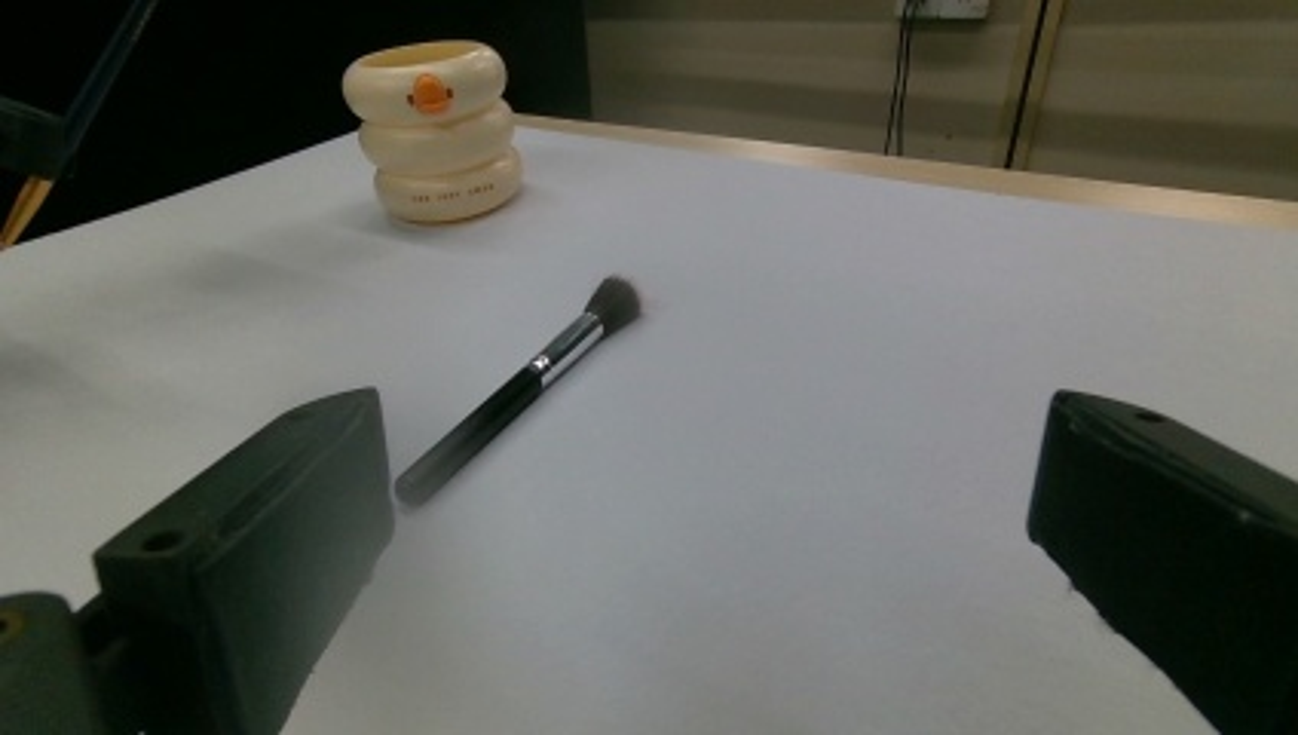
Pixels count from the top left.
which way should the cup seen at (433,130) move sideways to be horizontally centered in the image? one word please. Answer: Right
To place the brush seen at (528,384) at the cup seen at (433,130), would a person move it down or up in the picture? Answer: Up
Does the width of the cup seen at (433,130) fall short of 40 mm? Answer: No
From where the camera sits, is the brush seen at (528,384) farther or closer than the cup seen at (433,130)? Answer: Closer
